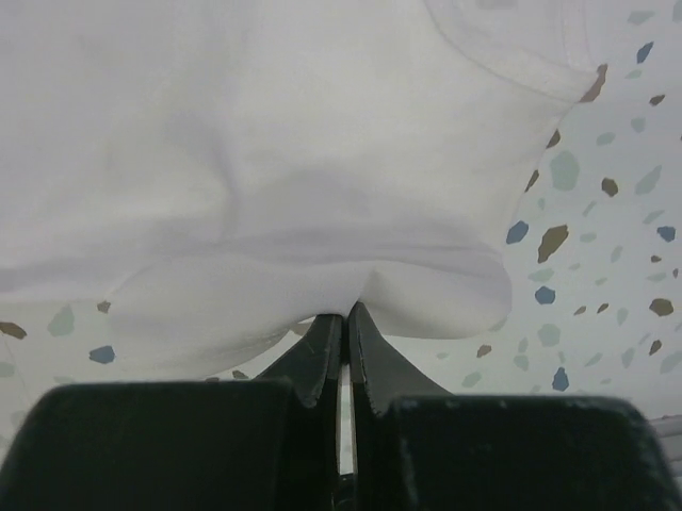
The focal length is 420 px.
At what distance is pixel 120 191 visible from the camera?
0.206 m

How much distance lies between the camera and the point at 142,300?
209 mm

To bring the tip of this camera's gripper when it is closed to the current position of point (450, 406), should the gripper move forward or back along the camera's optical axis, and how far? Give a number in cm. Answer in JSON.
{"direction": "back", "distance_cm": 11.7}

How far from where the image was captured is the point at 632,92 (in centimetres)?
22.8

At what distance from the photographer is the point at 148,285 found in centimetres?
21.2

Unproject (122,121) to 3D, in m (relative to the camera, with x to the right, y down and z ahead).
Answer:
(-0.107, -0.066, 0.196)

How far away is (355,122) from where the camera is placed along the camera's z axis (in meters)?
0.212

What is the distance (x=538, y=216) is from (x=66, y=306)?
271 mm

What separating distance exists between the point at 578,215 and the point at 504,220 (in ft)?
0.156

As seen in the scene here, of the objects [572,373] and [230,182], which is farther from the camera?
[572,373]

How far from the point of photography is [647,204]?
256 millimetres

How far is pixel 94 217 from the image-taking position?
20.7cm

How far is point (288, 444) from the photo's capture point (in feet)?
0.125

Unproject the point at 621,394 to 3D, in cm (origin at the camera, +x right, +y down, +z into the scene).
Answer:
(20.6, 10.0, 31.3)

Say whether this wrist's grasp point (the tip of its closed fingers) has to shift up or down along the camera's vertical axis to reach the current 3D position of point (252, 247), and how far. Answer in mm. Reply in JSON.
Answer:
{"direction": "up", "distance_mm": 26}

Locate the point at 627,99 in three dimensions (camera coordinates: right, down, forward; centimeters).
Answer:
(15.3, -9.0, 22.9)

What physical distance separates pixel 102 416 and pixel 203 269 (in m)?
0.192

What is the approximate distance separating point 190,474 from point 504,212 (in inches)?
9.46

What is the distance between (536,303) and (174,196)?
226 millimetres

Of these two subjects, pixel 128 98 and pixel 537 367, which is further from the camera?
pixel 537 367

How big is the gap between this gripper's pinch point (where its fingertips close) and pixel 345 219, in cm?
8.9

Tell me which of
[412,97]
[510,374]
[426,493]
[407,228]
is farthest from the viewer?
[510,374]

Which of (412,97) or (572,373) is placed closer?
(412,97)

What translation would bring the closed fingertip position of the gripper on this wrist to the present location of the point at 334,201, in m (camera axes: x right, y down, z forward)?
(-0.007, -0.050, 0.075)

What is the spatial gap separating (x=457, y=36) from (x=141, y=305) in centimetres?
20.6

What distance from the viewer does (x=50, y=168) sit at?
19.8cm

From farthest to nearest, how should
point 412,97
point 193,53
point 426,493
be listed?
point 412,97
point 193,53
point 426,493
